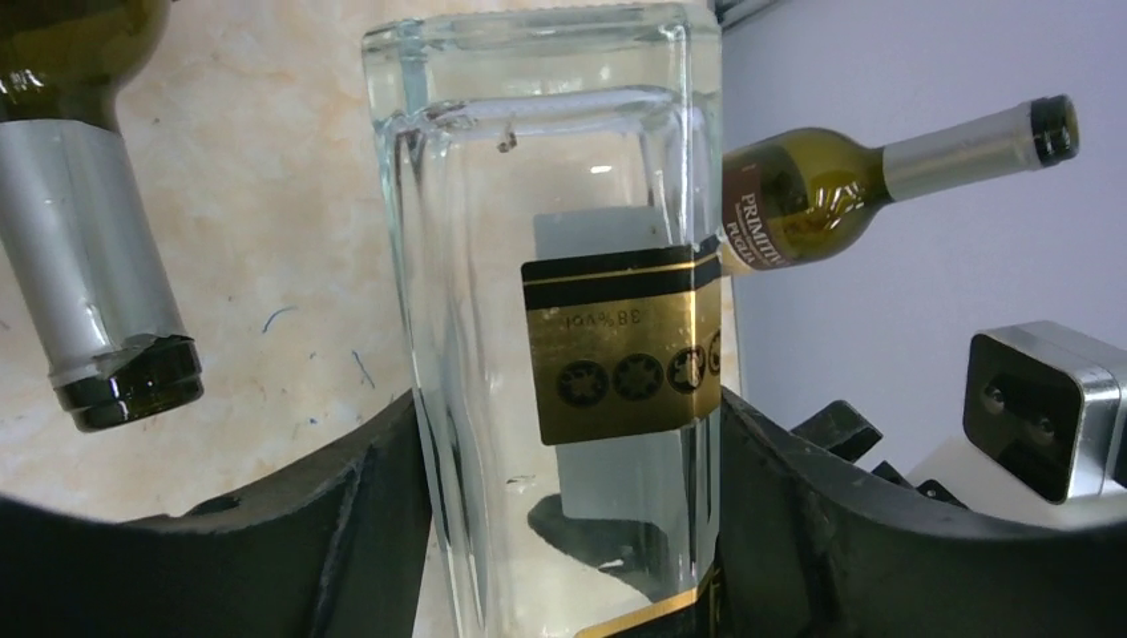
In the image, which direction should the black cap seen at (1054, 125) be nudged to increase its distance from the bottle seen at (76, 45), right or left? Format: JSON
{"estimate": "right"}
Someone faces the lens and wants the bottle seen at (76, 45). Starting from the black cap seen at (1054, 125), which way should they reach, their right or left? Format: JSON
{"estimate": "right"}
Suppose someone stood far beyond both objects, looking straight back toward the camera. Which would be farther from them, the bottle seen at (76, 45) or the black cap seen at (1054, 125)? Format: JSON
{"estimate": "the bottle"}
